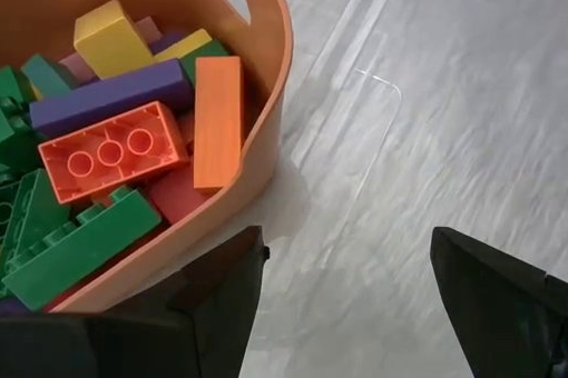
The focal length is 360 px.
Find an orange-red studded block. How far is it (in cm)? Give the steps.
Location: (113, 161)
Endpoints: (50, 177), (177, 129)
Apparent size = sqrt((177 - 50)**2 + (177 - 129)**2) = 136 px
True size ~ 6.6 cm
Distance from the camera = focal length * true size / apparent size = 360 * 6.6 / 136 = 17.5 cm
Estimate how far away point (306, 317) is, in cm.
21.4
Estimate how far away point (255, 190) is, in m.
0.207
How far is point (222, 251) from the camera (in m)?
0.086
